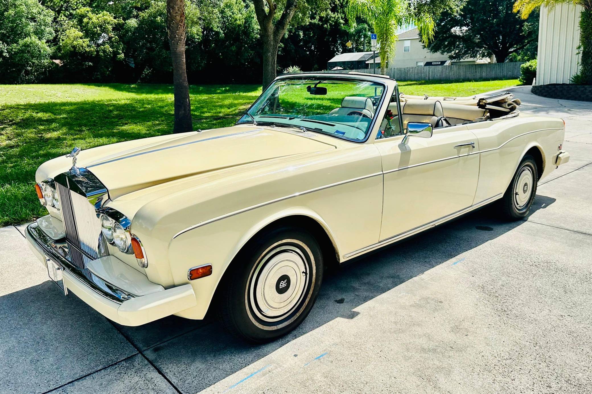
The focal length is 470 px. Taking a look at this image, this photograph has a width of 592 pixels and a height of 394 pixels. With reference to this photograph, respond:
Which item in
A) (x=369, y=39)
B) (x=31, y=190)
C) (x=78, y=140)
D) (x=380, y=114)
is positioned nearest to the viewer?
(x=380, y=114)

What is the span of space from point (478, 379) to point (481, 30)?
146 ft

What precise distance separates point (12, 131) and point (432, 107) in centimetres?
948

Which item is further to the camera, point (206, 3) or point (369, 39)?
point (369, 39)

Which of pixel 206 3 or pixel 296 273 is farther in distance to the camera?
pixel 206 3

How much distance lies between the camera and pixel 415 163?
3.64 m

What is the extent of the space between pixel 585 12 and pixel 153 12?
2290 cm

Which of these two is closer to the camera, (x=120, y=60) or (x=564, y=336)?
(x=564, y=336)

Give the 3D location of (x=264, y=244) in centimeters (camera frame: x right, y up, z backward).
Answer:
(-18, -28, -276)

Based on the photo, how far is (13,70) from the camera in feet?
90.7

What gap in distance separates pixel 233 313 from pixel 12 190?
16.3 ft

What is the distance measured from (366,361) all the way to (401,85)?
2712 centimetres

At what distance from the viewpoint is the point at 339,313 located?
332 cm

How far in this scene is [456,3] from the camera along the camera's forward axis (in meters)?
39.7

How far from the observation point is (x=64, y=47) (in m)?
28.5

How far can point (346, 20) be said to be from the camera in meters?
37.3

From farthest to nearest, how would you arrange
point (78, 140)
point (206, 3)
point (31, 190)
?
point (206, 3)
point (78, 140)
point (31, 190)

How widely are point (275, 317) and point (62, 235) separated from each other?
1.62m

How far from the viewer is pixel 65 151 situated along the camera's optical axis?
29.1ft

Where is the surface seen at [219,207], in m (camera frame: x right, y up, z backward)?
(-0.42, -0.06, -2.58)

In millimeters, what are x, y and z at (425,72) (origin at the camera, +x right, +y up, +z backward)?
(9791, 9427, -35375)

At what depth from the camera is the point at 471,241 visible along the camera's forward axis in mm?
4594

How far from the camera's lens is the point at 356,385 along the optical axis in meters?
2.56
